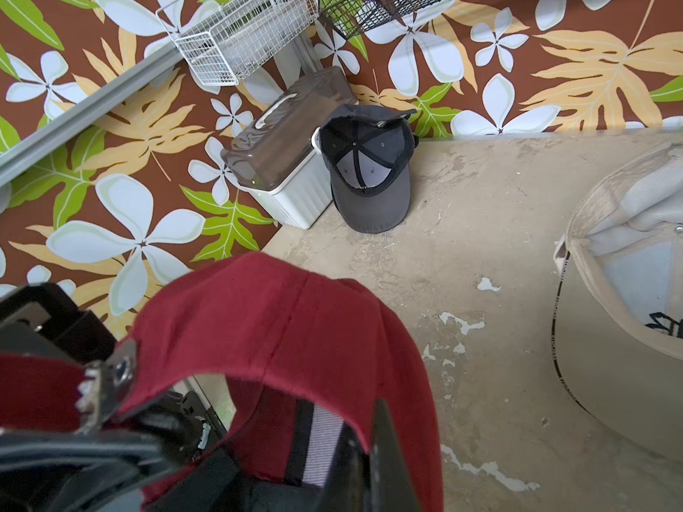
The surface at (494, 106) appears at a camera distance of 58.0 centimetres.
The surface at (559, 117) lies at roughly 51.9 centimetres from the camera.
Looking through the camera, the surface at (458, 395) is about 33.8 centimetres away.
